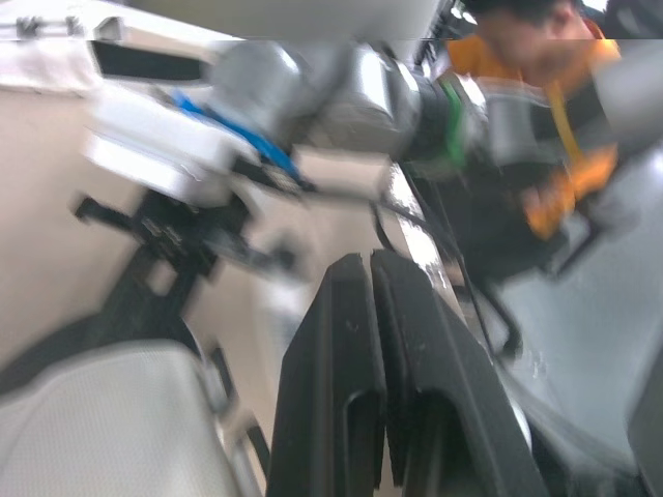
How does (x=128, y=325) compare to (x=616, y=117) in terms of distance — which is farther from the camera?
(x=616, y=117)

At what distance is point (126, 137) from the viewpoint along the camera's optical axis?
15.1 cm

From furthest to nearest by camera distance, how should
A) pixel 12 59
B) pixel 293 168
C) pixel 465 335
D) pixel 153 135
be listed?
pixel 12 59
pixel 293 168
pixel 153 135
pixel 465 335

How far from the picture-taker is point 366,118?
0.787 feet

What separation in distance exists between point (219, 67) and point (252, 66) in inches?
0.80

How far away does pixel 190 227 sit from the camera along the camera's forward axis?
18.0cm

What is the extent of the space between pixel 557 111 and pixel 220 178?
0.25m

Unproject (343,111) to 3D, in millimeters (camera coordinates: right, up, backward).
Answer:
(6, 77, -232)

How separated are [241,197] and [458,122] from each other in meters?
0.16

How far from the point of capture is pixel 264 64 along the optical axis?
0.21 meters

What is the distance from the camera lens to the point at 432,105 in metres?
0.26

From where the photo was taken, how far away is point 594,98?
10.85 inches

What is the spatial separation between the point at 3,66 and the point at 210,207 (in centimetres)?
32.9

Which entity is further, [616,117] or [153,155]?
[616,117]

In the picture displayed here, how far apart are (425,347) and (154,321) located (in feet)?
0.49

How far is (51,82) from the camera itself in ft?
1.23

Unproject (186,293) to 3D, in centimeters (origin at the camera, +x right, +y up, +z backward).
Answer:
(-6.8, -2.2, -18.9)

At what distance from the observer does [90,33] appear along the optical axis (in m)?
0.40

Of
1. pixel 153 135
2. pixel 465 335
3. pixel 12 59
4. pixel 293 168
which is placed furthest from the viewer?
pixel 12 59

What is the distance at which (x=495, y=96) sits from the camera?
292mm

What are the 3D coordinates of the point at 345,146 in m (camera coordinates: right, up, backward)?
(0.008, 0.065, -0.265)

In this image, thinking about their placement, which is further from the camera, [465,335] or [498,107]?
[498,107]

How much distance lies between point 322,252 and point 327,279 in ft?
0.82
